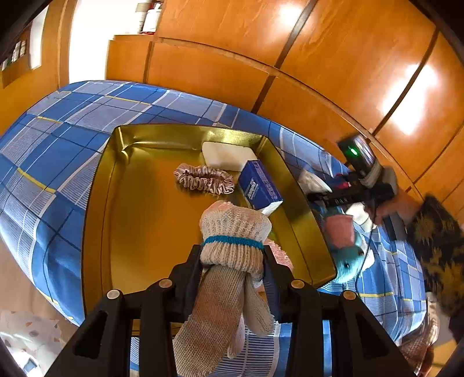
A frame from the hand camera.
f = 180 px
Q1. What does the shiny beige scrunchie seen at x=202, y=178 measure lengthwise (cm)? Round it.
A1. 9 centimeters.

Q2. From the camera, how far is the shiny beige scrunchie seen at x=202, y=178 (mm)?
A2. 248 millimeters.

